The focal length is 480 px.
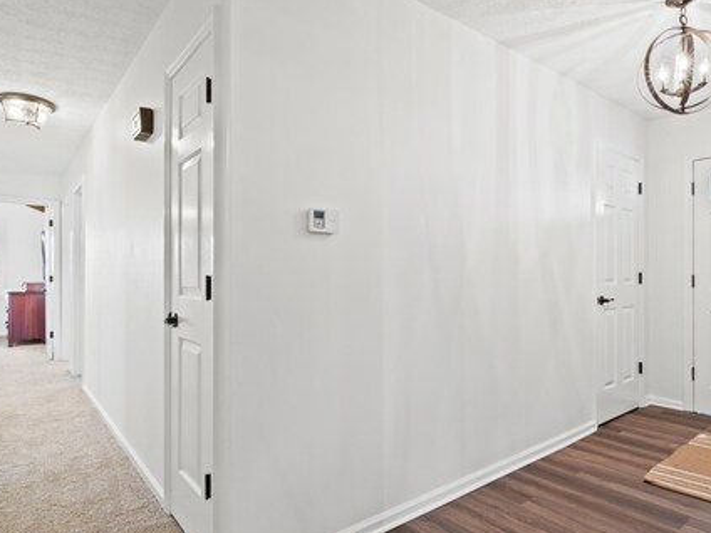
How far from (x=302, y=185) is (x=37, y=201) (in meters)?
5.92

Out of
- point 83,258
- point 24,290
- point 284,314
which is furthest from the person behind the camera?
point 24,290

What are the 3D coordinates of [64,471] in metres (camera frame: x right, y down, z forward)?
(-1.76, 1.24, 2.86)

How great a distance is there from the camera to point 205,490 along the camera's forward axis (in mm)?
1965

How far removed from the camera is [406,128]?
239cm

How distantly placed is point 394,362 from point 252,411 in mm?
757

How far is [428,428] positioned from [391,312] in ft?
2.15

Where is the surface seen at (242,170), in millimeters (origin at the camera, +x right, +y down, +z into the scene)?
(-432, -367, 1818)

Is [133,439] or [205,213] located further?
[133,439]

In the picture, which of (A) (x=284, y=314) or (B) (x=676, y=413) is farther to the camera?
(B) (x=676, y=413)

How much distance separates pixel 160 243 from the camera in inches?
100

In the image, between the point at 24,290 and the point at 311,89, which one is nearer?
the point at 311,89

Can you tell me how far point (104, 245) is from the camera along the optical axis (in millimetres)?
3853

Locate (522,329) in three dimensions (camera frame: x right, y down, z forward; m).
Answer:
(1.05, 0.40, 3.01)

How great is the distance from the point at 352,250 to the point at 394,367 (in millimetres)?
612

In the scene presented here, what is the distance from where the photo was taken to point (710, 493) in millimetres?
2600

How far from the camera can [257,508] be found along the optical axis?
1.82m

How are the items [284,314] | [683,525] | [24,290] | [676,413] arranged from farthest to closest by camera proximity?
[24,290] > [676,413] > [683,525] > [284,314]

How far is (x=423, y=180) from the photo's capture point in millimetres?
2451

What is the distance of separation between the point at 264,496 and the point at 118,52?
2.77 m

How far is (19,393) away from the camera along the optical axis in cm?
474

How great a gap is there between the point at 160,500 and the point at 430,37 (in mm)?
2810

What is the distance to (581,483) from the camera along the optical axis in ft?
8.96
